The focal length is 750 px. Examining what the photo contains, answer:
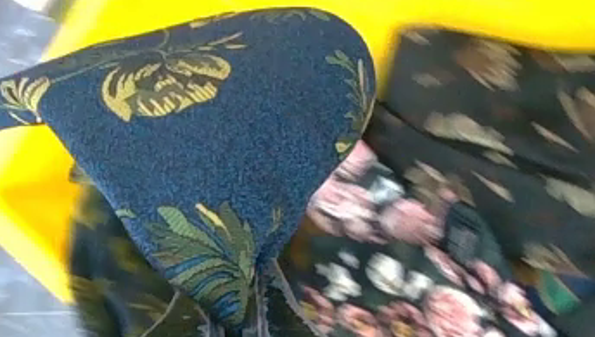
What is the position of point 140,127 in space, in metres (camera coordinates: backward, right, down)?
(-0.118, -0.025, -0.007)

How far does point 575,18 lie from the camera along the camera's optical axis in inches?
12.78

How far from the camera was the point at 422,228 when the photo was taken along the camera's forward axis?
0.966 feet

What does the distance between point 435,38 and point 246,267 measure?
23.6 cm

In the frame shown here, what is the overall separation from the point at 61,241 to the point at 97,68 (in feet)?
0.71

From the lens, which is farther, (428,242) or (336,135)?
(428,242)

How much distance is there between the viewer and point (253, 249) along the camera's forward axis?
110mm

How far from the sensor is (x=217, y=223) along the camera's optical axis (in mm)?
107

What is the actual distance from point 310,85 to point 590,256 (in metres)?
0.19

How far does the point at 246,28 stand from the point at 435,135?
0.581 ft

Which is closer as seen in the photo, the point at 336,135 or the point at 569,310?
the point at 336,135

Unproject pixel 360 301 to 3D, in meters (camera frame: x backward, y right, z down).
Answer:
(-0.304, 0.025, 0.054)

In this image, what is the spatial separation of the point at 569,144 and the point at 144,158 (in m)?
0.22

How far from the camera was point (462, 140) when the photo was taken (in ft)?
0.99

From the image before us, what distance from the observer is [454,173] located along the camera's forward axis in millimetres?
300

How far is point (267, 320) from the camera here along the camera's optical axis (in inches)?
4.16

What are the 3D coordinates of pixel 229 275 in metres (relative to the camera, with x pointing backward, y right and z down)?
(-0.107, -0.010, 0.016)

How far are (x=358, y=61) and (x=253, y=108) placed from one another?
0.03 meters

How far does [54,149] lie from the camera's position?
1.154 ft

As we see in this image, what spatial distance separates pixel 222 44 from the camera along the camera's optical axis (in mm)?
136
